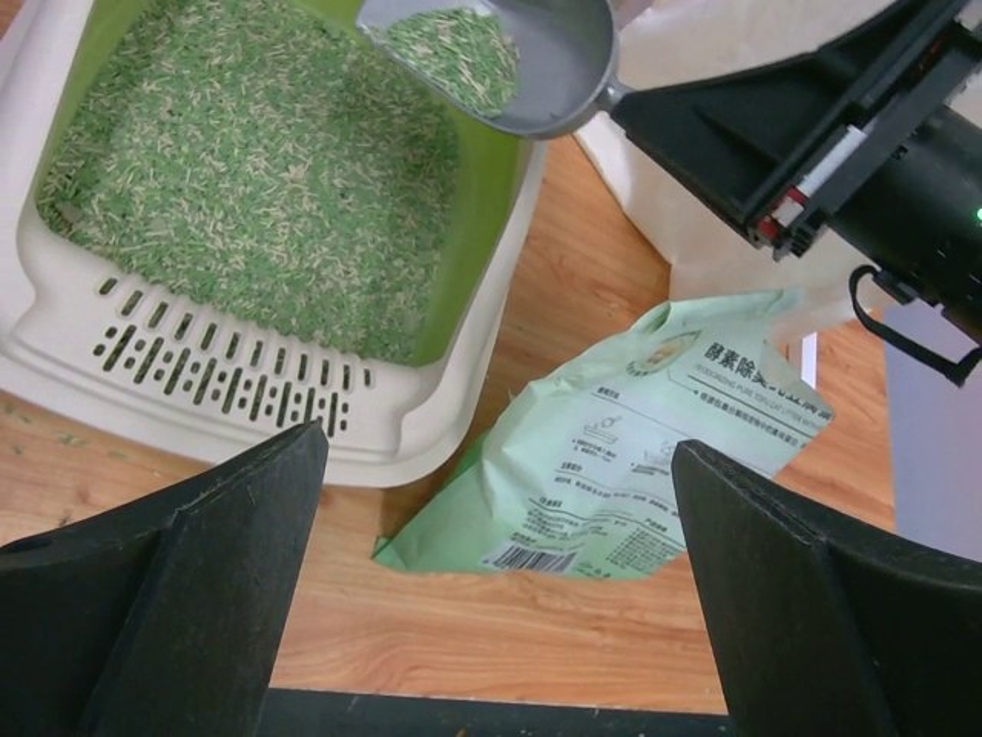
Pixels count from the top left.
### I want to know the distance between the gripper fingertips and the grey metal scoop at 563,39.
The separation between the fingertips and the grey metal scoop at 563,39 measures 0.228 metres.

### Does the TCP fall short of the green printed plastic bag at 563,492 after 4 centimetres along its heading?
yes

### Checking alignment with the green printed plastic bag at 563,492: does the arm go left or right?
With the gripper as reference, the green printed plastic bag at 563,492 sits to the right.

